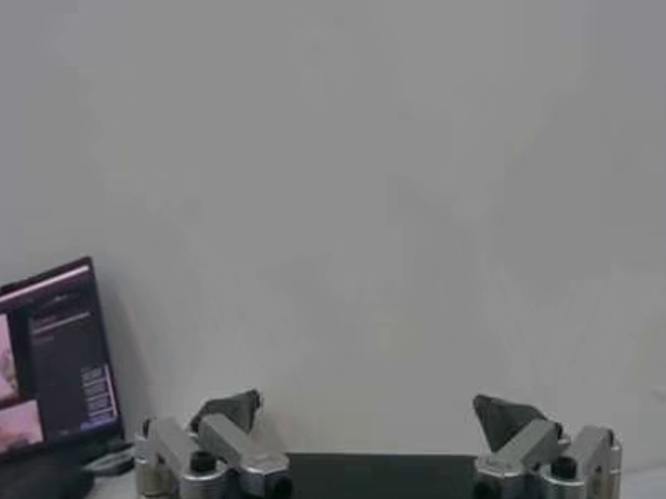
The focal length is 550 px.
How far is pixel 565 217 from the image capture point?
0.64 meters

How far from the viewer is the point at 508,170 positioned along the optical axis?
653 millimetres

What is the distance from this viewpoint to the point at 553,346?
64.1cm

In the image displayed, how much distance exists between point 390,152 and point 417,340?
0.779 feet

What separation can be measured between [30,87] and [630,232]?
0.84 meters

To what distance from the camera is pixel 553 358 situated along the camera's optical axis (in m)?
0.64

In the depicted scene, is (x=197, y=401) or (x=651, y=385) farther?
(x=197, y=401)

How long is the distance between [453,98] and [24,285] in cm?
64.3

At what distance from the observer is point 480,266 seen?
2.173 ft

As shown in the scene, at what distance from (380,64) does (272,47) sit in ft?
0.48

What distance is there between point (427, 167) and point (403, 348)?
228mm

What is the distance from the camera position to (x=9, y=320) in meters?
0.79

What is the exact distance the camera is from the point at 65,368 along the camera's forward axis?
75.4 cm

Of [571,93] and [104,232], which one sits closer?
[571,93]

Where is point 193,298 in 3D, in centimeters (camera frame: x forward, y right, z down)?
(75.8, -19.1, 6.8)

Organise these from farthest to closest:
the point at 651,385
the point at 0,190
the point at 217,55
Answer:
the point at 0,190, the point at 217,55, the point at 651,385

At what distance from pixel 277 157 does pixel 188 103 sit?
14.8cm

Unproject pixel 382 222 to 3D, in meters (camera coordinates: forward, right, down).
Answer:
(0.692, 0.062, -0.034)

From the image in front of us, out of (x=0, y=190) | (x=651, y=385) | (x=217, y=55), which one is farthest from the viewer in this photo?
(x=0, y=190)

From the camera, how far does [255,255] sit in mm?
734

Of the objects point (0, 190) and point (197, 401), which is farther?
point (0, 190)

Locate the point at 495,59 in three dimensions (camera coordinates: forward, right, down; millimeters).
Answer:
(656, 195, -227)

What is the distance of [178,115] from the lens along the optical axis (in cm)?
76.0
